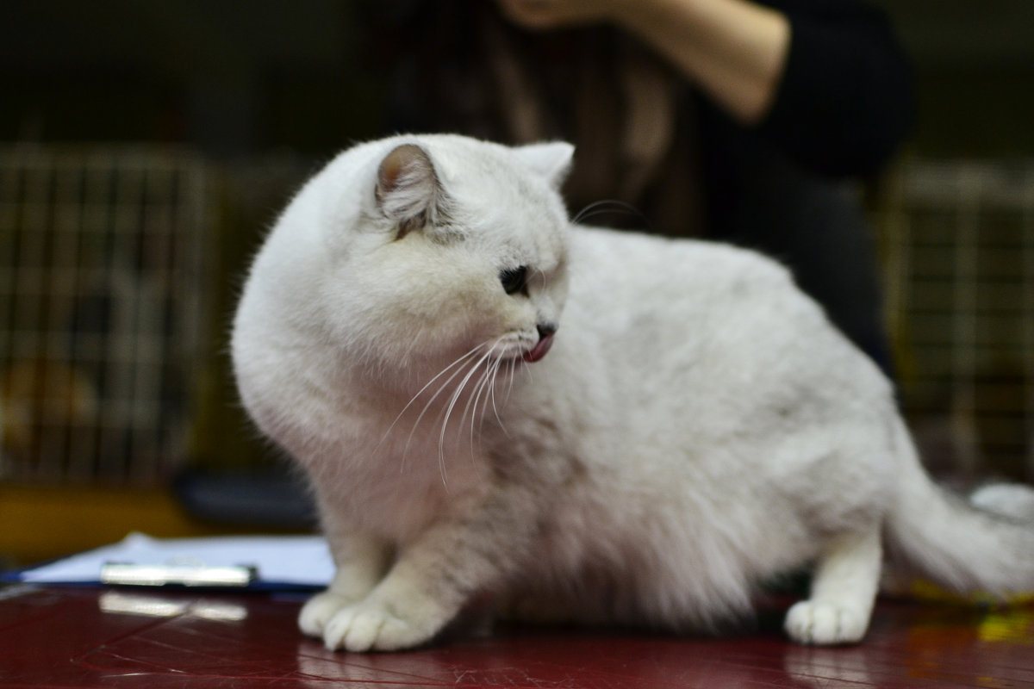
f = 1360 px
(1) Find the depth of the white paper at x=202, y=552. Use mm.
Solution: Approximately 976 mm.
